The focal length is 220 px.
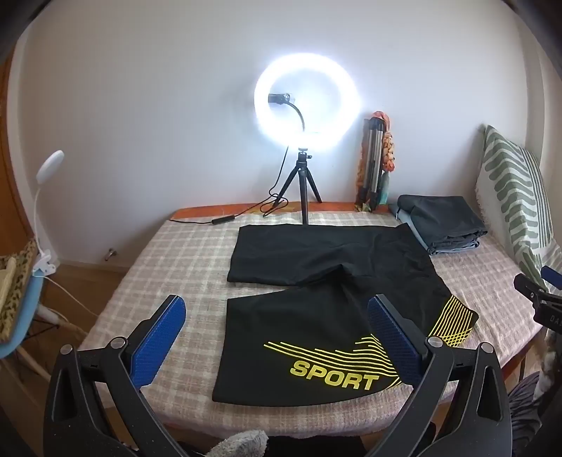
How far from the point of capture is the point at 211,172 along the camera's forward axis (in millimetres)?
700

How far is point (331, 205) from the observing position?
2.332 ft

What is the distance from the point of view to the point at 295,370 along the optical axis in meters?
0.254

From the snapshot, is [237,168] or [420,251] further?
[237,168]

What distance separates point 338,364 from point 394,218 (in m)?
0.519

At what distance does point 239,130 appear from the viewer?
0.620m

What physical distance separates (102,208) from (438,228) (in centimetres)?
132.8

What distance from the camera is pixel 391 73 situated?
47.0 cm

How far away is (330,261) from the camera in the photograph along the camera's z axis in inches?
17.37

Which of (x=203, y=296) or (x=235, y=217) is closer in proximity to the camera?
(x=203, y=296)

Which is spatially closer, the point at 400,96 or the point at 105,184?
the point at 400,96

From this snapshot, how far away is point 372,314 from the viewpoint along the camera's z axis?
9.9 cm

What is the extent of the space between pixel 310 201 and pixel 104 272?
1255mm

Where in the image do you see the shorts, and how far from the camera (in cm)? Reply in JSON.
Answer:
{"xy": [316, 306], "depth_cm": 34.3}

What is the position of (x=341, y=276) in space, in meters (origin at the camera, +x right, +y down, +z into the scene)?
(0.121, 0.081, 0.380)

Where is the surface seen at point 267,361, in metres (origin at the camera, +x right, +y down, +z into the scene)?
(-0.013, 0.183, 0.267)

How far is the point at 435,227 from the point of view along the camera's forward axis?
47.1 cm

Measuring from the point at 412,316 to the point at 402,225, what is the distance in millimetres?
309
